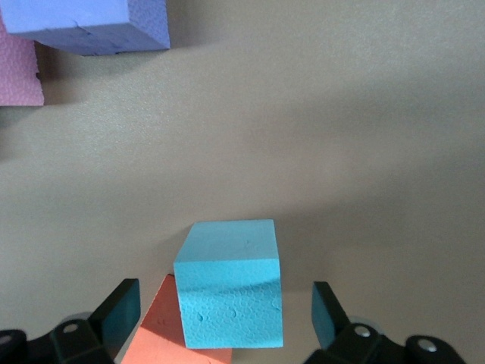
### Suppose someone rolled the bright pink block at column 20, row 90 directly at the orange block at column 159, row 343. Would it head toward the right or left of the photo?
right

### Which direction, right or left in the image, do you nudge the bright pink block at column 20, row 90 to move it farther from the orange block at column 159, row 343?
left

